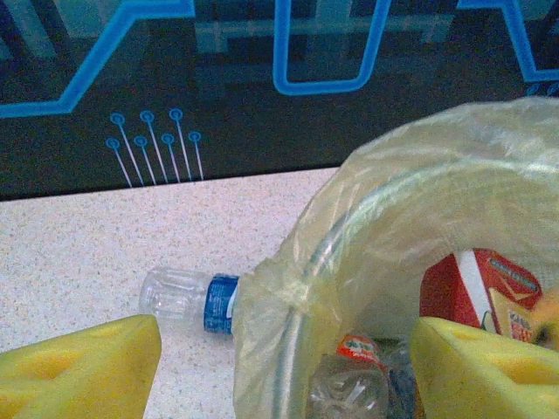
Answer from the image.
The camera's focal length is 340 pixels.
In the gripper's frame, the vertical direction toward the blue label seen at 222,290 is down.
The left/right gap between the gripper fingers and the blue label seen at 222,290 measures 6.7 cm left.
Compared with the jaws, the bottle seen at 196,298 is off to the left.
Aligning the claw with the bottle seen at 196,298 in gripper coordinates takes 9.4 cm left and 17.9 cm down.
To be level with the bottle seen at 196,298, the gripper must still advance 21.2 cm.
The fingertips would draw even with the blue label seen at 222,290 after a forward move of 21.8 cm.
